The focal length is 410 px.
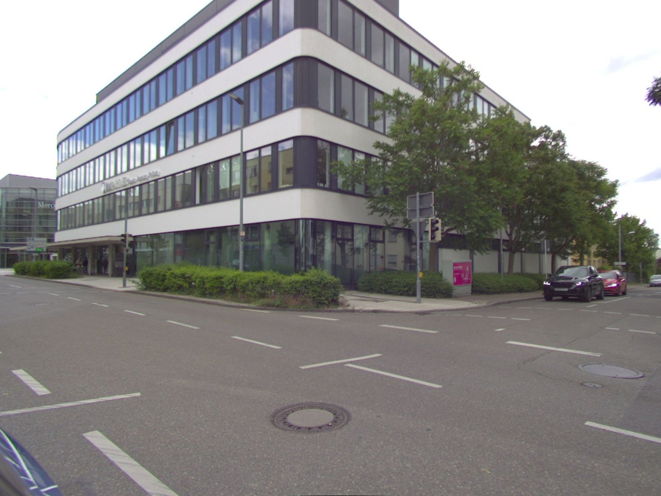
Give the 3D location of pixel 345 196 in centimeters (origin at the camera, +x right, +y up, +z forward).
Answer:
(78, 251, 2062)

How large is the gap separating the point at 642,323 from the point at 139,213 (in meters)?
31.1

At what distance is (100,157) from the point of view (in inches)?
1505

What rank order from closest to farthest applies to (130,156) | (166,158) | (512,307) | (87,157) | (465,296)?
(512,307), (465,296), (166,158), (130,156), (87,157)

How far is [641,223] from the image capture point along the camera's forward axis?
6235 centimetres

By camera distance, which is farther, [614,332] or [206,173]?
[206,173]

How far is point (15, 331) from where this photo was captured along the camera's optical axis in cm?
851

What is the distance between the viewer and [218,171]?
23.8 meters

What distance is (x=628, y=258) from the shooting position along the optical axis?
55.3 m

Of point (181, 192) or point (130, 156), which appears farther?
point (130, 156)

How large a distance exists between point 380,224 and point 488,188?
6336mm

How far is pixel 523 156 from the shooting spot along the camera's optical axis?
62.2 ft

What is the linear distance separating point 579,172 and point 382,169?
873 inches

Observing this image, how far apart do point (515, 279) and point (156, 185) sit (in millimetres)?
24930

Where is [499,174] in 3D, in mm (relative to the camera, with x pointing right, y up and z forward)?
(8730, 3707, 21041)

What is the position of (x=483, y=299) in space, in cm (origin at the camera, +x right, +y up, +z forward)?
(645, -212, 1710)

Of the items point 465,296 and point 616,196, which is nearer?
point 465,296

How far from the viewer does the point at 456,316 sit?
11.6m

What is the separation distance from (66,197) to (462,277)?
43108mm

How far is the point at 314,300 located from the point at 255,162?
36.9 ft

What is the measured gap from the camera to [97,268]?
1787 inches

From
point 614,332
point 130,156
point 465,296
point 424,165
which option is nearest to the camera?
point 614,332

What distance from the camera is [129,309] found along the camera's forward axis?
12.6 m
